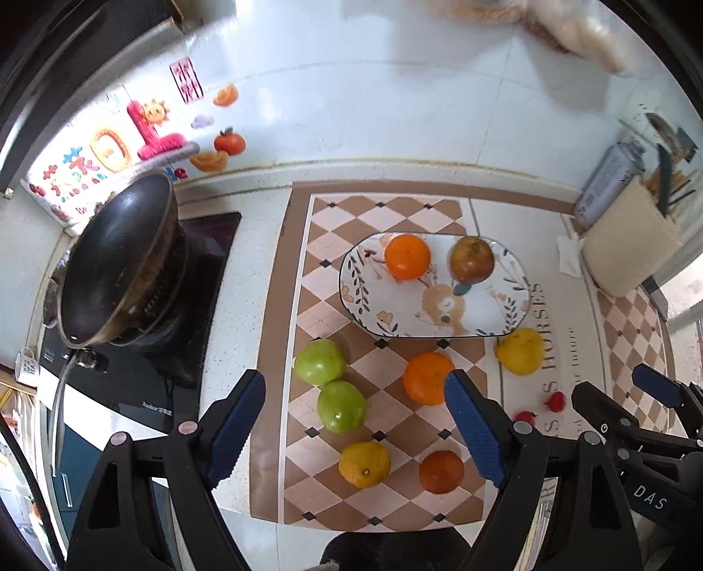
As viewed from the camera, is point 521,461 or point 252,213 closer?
point 521,461

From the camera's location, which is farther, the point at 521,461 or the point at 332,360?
the point at 332,360

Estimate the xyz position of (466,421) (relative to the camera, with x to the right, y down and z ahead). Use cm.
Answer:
(4.3, 4.7, 8.9)

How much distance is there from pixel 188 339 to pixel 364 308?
275 millimetres

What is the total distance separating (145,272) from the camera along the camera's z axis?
0.245 meters

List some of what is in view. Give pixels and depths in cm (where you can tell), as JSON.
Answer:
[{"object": "dark wok", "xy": [114, 259]}, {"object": "oval patterned plate", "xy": [483, 317], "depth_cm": 34.3}, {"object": "brown-red apple", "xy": [472, 259], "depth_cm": 32.2}, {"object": "small yellow fruit", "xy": [364, 464], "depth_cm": 24.2}]

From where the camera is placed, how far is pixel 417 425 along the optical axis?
30.2 centimetres

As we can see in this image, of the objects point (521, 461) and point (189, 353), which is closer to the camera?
point (521, 461)

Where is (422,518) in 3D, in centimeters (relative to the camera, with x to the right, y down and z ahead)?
(8.8, 28.0, 24.8)

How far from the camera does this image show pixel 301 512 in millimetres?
259

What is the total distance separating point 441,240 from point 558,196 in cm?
34.9

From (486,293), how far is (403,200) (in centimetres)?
21.5

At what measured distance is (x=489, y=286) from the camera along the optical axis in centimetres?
36.3

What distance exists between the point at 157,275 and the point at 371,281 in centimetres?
29.3

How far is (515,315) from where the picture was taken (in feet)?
1.083

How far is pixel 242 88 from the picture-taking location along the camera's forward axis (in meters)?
0.287

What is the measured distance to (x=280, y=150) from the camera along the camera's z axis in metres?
0.413

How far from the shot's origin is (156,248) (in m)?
0.255
